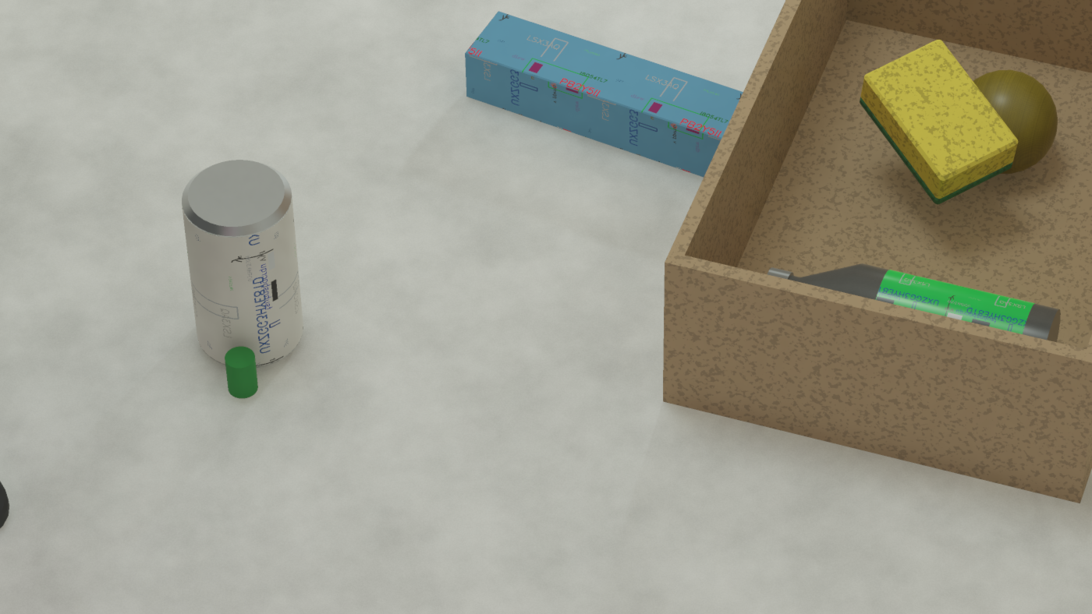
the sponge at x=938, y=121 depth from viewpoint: 2.3 m
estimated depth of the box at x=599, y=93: 2.4 m
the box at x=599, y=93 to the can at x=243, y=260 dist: 0.3 m
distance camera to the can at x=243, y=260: 2.2 m
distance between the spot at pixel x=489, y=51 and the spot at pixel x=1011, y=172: 0.3 m
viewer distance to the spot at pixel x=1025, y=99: 2.4 m
